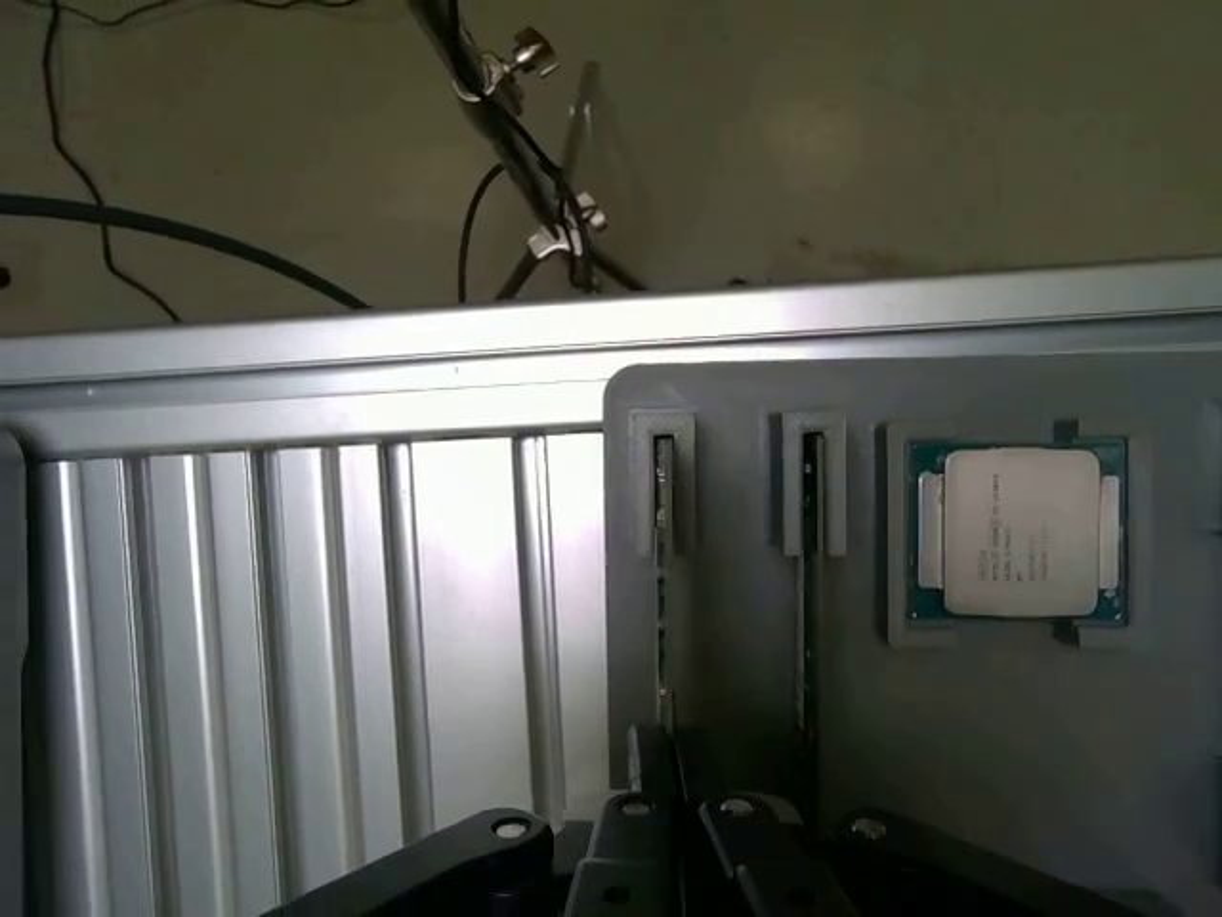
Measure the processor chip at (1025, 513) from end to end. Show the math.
True span ≈ 4.3 cm
Endpoints: (1025, 447), (1025, 616)
Span in pixels = 616 − 447 = 169 px
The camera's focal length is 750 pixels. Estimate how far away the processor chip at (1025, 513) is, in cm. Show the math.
Distance = focal length × true span / span in pixels = 750 × 4.3 / 169 = 19.1 cm
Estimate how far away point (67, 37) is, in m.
1.106
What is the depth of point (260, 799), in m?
0.225
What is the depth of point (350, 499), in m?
0.222
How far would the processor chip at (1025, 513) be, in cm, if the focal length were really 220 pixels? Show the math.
Distance = focal length × true span / span in pixels = 220 × 4.3 / 169 = 5.6 cm
